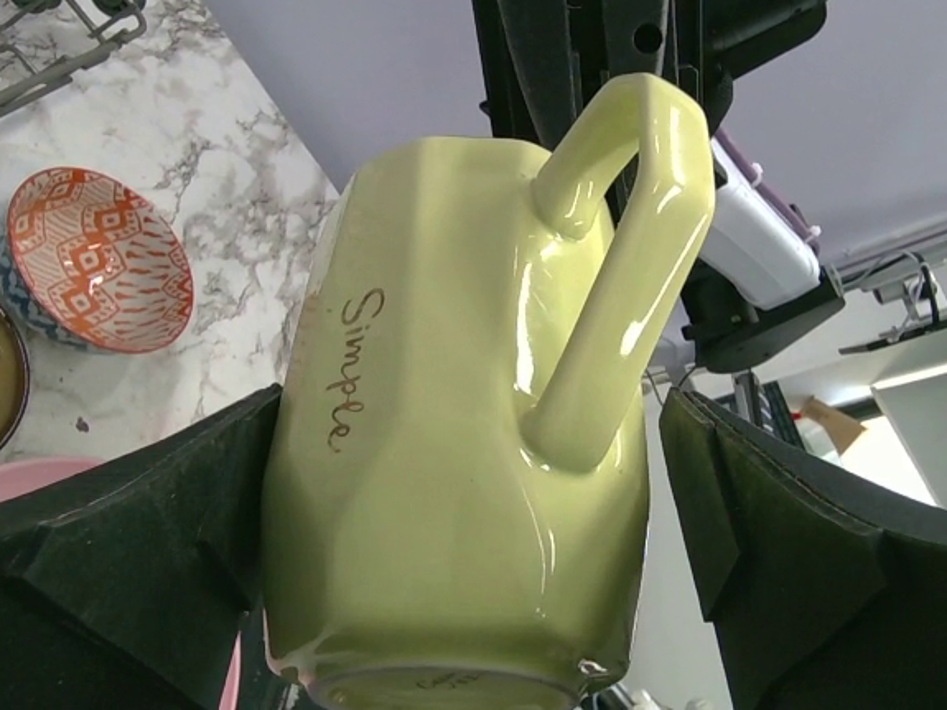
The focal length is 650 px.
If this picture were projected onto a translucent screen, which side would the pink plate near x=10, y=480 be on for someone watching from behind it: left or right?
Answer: right
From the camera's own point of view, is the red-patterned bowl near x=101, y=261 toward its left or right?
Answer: left
